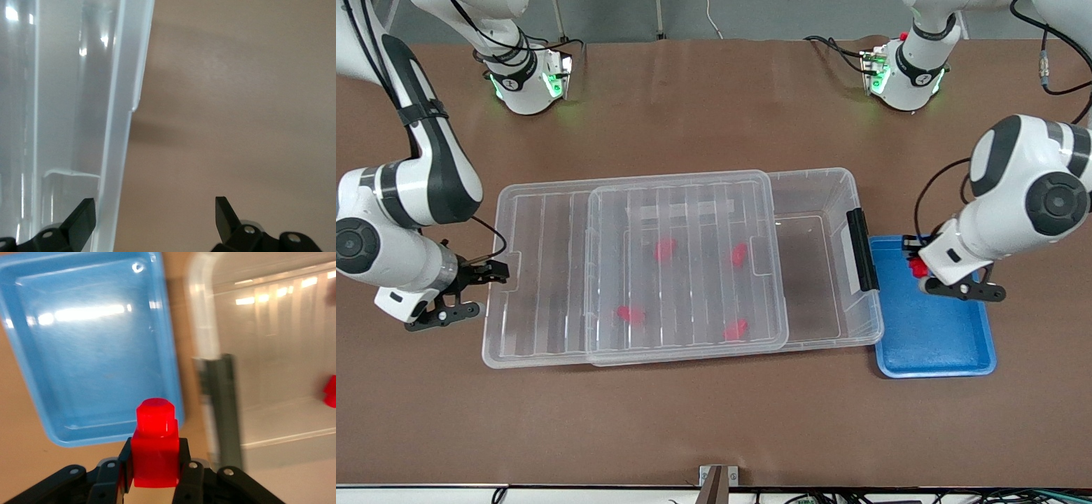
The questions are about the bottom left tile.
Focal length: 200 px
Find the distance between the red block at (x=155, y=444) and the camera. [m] Estimated at 0.132 meters.
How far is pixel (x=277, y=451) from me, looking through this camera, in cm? The camera is 43.6 centimeters from pixel (x=277, y=451).
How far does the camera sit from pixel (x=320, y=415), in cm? Depth: 40.8 centimeters.
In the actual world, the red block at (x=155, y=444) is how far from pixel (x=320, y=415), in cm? ~42.1 centimeters
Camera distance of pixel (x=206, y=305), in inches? Somewhere near 7.2 inches.
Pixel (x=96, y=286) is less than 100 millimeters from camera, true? No
